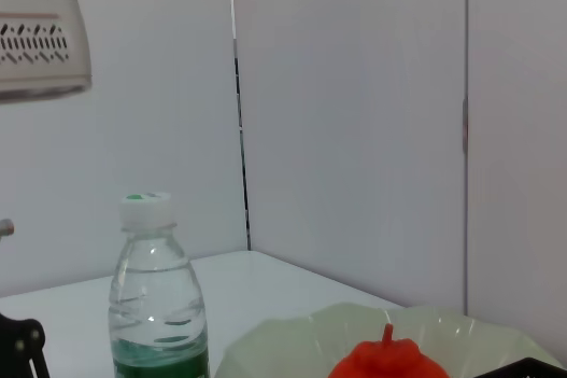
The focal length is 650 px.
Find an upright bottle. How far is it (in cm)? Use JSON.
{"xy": [160, 338], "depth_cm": 38.2}
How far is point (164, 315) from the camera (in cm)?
38.3
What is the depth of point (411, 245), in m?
0.687
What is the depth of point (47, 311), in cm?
75.5
